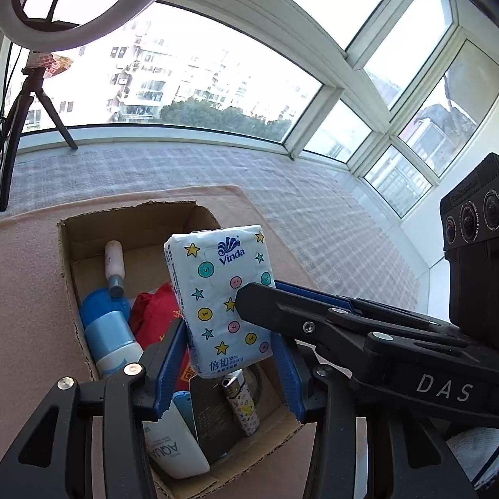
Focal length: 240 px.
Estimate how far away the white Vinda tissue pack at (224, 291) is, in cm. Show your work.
Physical size ~ 6.6 cm
Edge pixels: (211, 230), (241, 367)
Size in the image = sqrt((241 - 211)**2 + (367 - 230)**2) = 140 px
Distance from the camera = focal length * physical size / size in the image = 240 * 6.6 / 140 = 11.3 cm
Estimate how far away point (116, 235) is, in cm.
23.9
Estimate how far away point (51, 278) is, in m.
0.20
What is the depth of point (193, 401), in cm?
13.8
